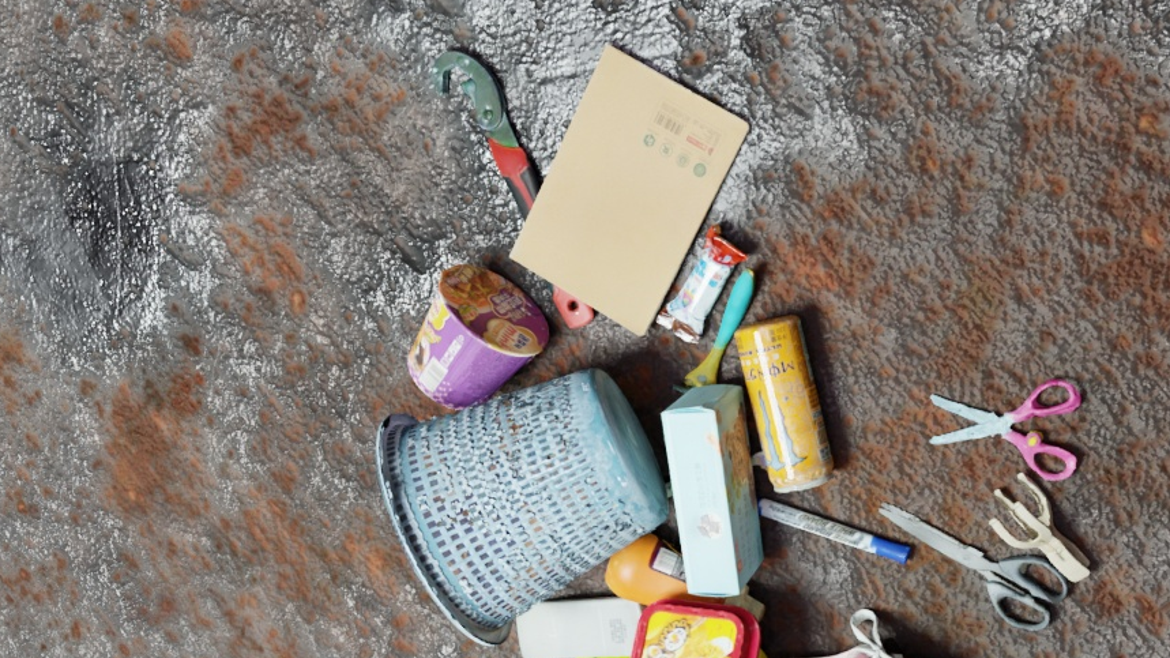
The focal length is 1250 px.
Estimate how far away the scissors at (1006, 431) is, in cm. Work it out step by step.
Edges: (930, 400), (1081, 400)
True size across the view ≈ 12.6 cm
Size in pixels = 1081 - 930 = 151 px
Depth = focal length * true size / size in pixels = 1250 * 12.6 / 151 = 104.3 cm
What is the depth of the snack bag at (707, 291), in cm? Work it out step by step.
Edges: (719, 226), (661, 326)
True size across the view ≈ 10.2 cm
Size in pixels = sqrt((719 - 661)^2 + (326 - 226)^2) = 116 px
Depth = focal length * true size / size in pixels = 1250 * 10.2 / 116 = 109.9 cm
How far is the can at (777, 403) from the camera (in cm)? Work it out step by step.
Edges: (764, 321), (802, 490)
True size across the view ≈ 15.0 cm
Size in pixels = sqrt((802 - 764)^2 + (490 - 321)^2) = 173 px
Depth = focal length * true size / size in pixels = 1250 * 15.0 / 173 = 108.4 cm
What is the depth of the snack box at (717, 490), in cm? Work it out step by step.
Edges: (700, 386), (727, 597)
True size across the view ≈ 18.6 cm
Size in pixels = sqrt((727 - 700)^2 + (597 - 386)^2) = 213 px
Depth = focal length * true size / size in pixels = 1250 * 18.6 / 213 = 109.2 cm
